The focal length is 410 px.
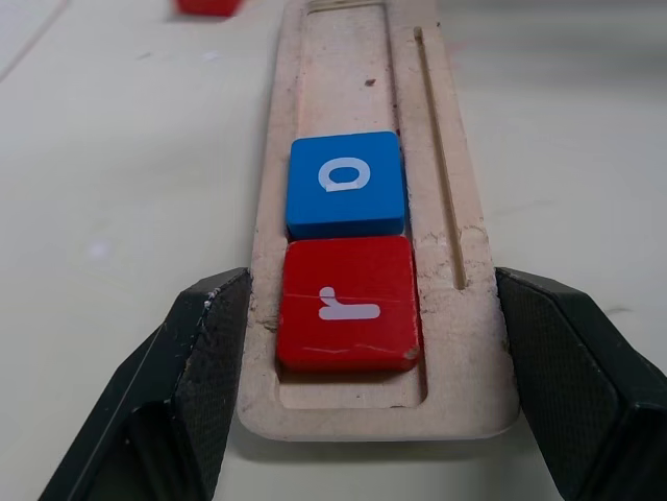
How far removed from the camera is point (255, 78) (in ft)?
0.50

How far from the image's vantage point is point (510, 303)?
0.09 metres

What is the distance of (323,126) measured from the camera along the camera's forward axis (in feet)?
0.42

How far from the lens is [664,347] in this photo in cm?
8.4

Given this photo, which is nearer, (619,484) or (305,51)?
(619,484)

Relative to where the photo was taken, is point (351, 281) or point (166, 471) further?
point (351, 281)

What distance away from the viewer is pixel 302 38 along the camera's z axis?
155 millimetres

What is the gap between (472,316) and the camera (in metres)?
0.09

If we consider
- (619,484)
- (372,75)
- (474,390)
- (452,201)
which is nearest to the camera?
(619,484)

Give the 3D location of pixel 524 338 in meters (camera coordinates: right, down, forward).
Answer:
(0.039, 0.018, 0.084)

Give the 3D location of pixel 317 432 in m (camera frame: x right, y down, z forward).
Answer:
(-0.003, 0.035, 0.080)

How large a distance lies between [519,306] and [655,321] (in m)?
0.03

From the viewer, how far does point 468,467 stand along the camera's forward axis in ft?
0.26

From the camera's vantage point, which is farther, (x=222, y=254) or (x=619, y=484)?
(x=222, y=254)

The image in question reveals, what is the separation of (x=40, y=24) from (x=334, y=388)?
0.23 meters

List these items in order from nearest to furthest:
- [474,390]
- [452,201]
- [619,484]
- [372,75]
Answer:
1. [619,484]
2. [474,390]
3. [452,201]
4. [372,75]

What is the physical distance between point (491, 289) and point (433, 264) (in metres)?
0.01

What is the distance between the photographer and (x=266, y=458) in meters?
0.08

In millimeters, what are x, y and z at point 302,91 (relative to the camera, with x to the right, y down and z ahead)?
(-10, -55, 139)

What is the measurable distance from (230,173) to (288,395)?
0.07m

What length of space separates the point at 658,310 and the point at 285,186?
9.4 cm

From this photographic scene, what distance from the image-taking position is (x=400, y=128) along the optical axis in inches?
4.79
